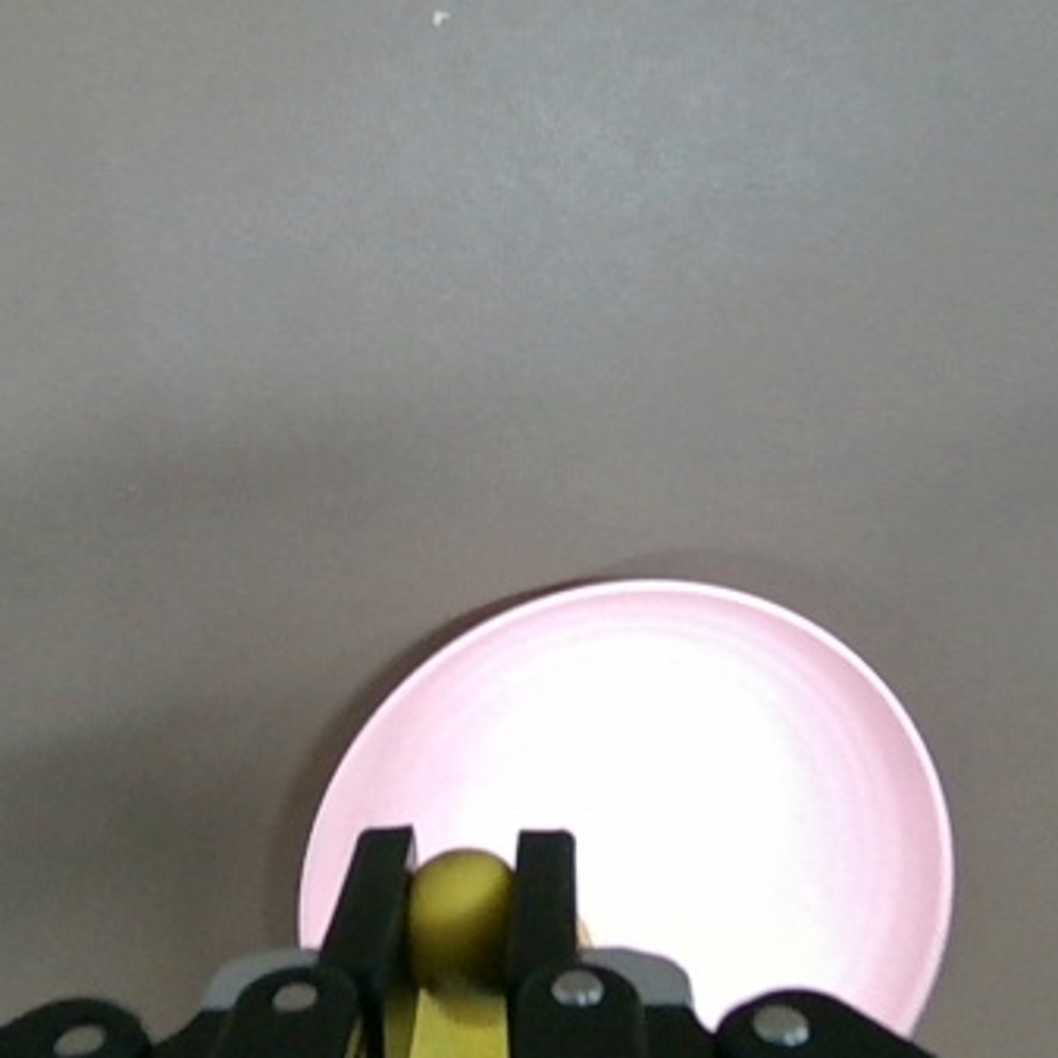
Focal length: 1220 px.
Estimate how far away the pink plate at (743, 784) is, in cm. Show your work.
Actual span: about 18.2 cm
Edge pixels: (358, 735), (951, 851)
Apparent span = sqrt((951 - 358)^2 + (851 - 735)^2) = 604 px
Distance = focal length * actual span / apparent span = 1220 * 18.2 / 604 = 36.8 cm
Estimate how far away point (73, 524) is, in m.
0.342
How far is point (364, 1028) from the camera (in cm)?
12.2
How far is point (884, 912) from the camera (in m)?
0.373
